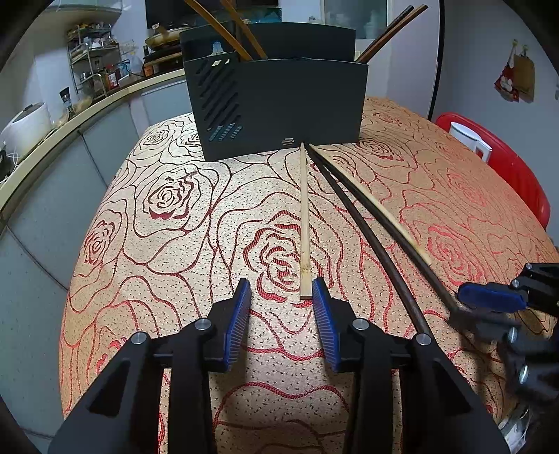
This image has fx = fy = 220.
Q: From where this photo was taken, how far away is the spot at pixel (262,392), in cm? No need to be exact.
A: 9 cm
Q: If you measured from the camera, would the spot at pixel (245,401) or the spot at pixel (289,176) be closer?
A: the spot at pixel (245,401)
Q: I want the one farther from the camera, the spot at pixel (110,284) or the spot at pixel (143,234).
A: the spot at pixel (143,234)
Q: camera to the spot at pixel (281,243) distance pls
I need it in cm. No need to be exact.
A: 15 cm
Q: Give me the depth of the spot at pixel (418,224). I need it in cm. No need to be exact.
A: 16 cm
